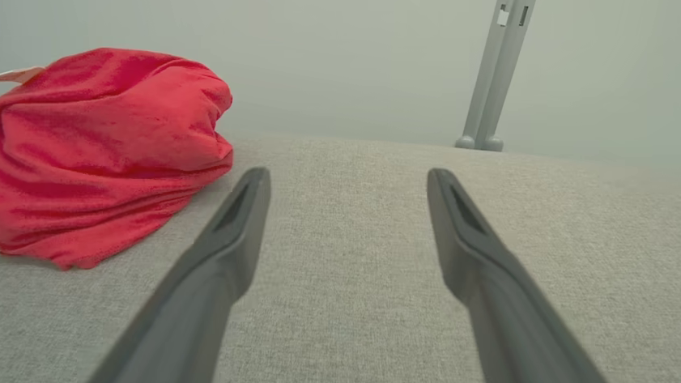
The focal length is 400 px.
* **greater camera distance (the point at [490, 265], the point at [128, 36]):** point at [128, 36]
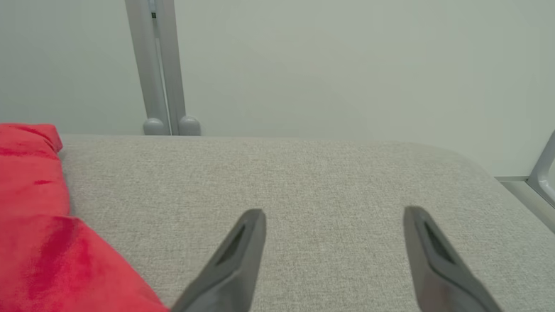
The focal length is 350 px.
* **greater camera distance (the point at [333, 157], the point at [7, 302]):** point at [333, 157]
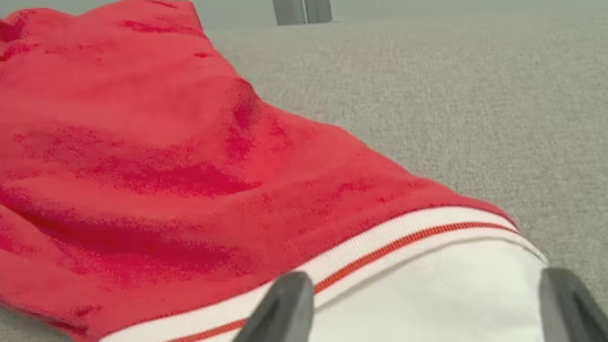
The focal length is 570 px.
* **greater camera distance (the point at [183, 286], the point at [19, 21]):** point at [19, 21]
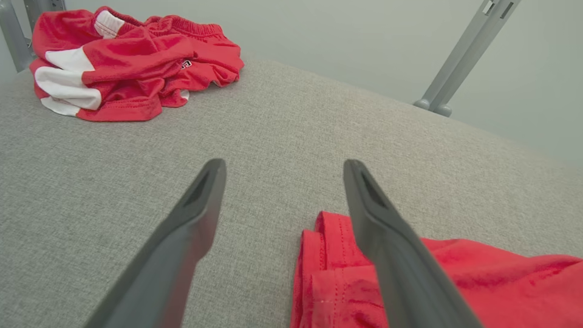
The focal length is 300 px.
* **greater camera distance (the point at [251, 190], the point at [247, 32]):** point at [247, 32]
